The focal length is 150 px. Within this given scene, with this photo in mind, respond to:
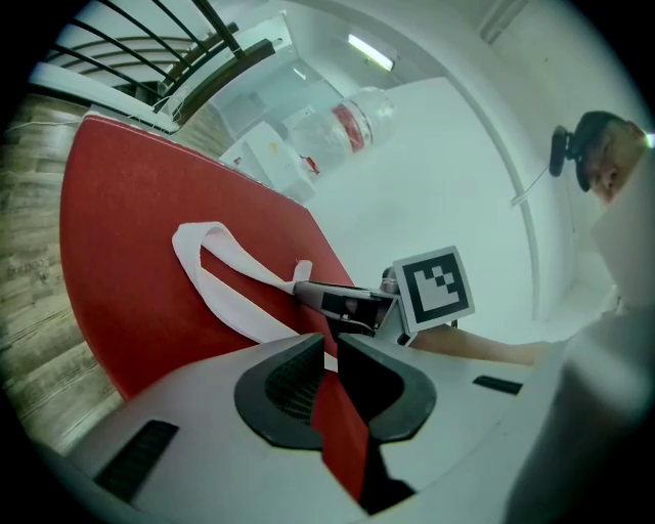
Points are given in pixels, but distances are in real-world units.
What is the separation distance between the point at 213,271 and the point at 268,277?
0.199 feet

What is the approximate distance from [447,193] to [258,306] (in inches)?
39.51

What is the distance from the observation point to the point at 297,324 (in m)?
0.174

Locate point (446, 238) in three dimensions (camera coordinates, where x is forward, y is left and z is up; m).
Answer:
(0.752, -0.646, 0.115)

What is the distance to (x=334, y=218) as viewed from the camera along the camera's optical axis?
0.770 metres

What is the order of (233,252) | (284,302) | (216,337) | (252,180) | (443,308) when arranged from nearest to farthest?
1. (216,337)
2. (443,308)
3. (233,252)
4. (284,302)
5. (252,180)

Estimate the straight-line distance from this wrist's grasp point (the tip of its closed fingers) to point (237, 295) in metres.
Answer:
0.087

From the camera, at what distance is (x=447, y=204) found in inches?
28.28

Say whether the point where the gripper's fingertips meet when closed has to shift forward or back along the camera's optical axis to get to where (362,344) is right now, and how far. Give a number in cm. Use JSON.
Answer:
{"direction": "back", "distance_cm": 2.3}

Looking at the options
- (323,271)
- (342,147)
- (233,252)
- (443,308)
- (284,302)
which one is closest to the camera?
(443,308)

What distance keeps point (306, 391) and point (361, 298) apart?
9.3 cm

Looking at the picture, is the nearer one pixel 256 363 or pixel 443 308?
pixel 256 363

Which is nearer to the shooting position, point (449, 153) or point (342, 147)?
point (342, 147)

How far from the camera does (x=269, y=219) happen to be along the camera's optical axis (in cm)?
26.4

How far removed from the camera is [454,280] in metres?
0.110

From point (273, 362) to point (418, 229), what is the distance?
2.852 feet

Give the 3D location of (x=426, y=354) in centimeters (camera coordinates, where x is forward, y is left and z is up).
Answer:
(6.7, -5.0, -5.0)

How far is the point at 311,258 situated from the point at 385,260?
1.740 ft

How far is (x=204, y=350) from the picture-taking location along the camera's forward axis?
0.235 feet

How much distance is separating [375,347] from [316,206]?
76.1 cm

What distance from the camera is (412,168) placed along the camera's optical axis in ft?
2.294

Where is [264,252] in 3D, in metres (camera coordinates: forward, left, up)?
(0.194, 0.089, 0.009)

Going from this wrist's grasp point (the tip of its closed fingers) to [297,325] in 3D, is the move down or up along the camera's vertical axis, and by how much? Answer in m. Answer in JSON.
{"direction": "down", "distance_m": 0.026}

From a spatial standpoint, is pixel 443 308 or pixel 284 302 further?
pixel 284 302

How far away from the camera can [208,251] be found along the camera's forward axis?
112 mm

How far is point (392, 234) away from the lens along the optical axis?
0.768m

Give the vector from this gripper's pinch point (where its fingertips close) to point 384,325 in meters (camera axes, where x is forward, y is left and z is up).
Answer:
(0.013, -0.037, -0.003)
